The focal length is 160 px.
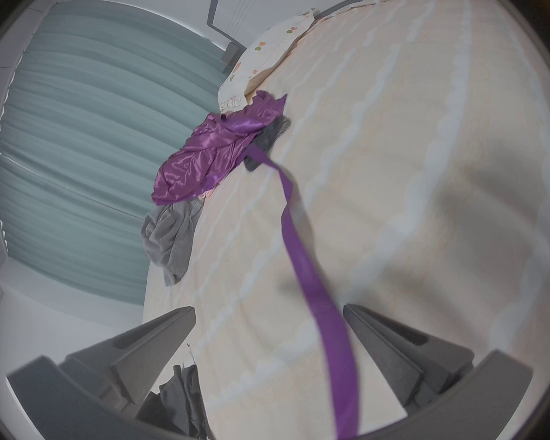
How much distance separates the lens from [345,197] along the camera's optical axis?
0.362 ft

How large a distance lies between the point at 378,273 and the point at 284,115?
0.787ft

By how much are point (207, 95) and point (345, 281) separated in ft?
5.253

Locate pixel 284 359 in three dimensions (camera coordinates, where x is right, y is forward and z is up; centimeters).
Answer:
(0.8, 9.4, -9.9)

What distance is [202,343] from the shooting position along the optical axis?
17.4cm

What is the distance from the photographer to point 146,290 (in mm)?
999

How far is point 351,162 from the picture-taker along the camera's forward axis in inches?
4.52

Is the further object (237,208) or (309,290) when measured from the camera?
(237,208)

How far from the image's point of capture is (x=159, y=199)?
344 millimetres

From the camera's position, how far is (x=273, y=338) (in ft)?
0.354

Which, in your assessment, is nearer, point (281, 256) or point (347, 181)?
point (347, 181)

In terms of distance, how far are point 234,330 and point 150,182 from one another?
5.320ft

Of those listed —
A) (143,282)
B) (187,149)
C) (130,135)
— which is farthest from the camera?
(143,282)

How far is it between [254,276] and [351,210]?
10.3 centimetres

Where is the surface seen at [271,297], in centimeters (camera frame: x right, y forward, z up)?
(-0.2, 12.5, -6.3)

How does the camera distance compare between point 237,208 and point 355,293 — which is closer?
point 355,293

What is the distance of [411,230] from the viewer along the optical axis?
0.073m

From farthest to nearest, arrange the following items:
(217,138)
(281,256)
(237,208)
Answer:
(217,138) → (237,208) → (281,256)

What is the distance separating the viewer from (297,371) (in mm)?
84

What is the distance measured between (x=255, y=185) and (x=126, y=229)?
1.899 meters

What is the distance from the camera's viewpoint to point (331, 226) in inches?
4.37

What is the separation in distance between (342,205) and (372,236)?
1.22 inches

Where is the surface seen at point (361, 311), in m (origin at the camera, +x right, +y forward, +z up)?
(0.045, 0.071, -0.046)
